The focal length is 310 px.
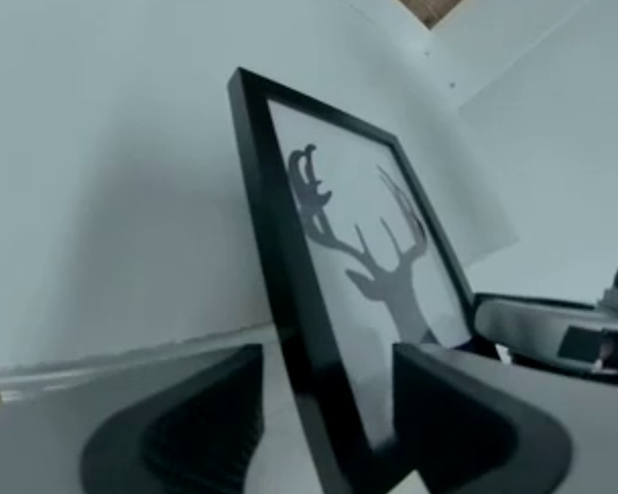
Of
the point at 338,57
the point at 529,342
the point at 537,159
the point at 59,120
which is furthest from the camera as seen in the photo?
the point at 537,159

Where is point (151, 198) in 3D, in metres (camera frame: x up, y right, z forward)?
(0.017, -0.058, 0.107)

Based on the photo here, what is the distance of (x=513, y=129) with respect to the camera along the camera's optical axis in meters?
0.57

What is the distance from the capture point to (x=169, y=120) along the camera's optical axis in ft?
0.41

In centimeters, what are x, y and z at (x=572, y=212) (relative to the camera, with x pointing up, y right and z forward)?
(5.4, 53.6, 49.8)

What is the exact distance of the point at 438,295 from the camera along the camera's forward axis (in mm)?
168

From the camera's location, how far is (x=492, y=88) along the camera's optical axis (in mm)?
583

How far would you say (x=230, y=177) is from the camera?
135mm

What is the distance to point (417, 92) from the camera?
46.1cm

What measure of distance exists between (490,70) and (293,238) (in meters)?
0.75

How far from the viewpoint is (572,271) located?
51.1 cm

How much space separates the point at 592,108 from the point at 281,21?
2.081ft

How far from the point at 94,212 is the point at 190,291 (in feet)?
0.14

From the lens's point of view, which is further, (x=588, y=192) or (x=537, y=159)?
(x=537, y=159)

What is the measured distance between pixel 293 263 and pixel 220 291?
3.0cm

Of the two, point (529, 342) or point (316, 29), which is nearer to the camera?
point (529, 342)

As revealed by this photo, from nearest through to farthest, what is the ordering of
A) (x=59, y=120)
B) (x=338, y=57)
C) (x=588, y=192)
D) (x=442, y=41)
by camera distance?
(x=59, y=120) → (x=338, y=57) → (x=588, y=192) → (x=442, y=41)

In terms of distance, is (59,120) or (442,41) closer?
(59,120)

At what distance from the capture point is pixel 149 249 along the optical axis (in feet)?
0.33

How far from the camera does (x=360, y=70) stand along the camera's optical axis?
0.32m

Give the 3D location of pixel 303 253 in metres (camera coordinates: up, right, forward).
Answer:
(-0.003, -0.002, 0.127)

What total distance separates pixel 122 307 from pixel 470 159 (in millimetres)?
555

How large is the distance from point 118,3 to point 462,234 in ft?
1.10
